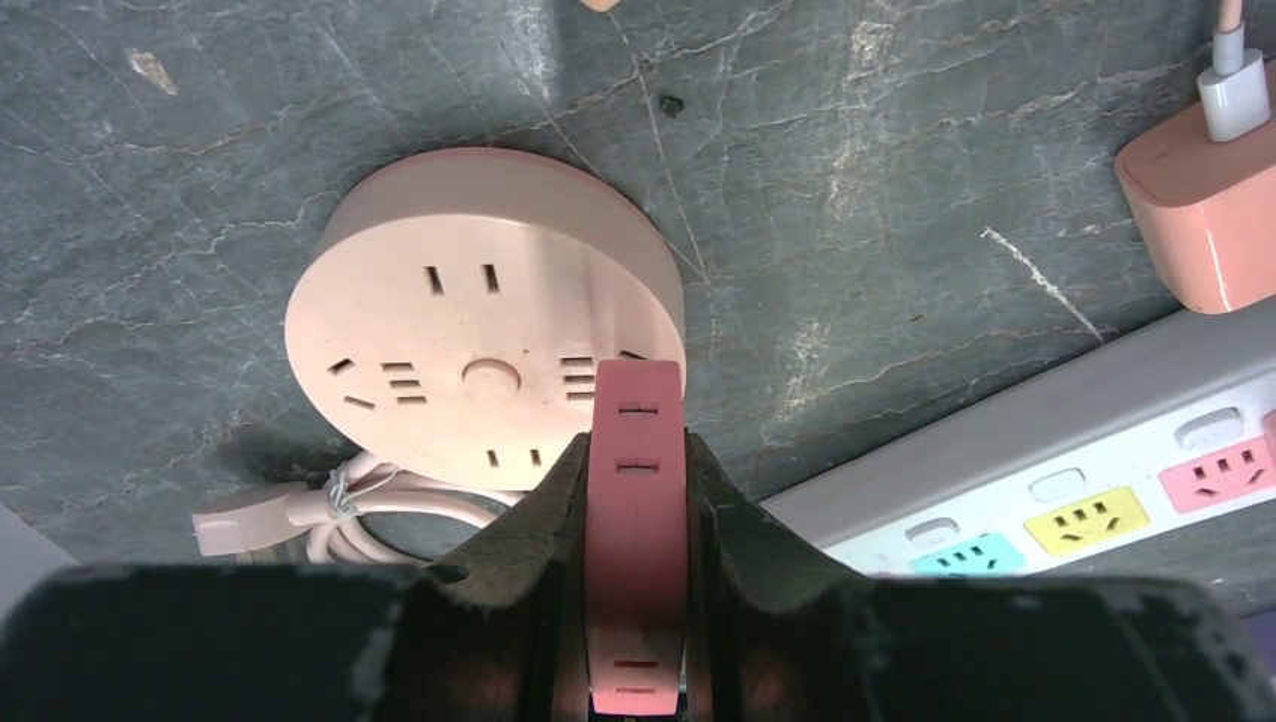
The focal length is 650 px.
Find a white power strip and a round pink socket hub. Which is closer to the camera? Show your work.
White power strip: pixel (1020, 467), depth ≈ 19.9 cm
Round pink socket hub: pixel (489, 279), depth ≈ 14.5 cm
Compare the depths: 14.5 < 19.9
Closer to the camera: round pink socket hub
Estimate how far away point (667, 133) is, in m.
0.15
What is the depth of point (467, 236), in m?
0.14
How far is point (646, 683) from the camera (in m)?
0.11
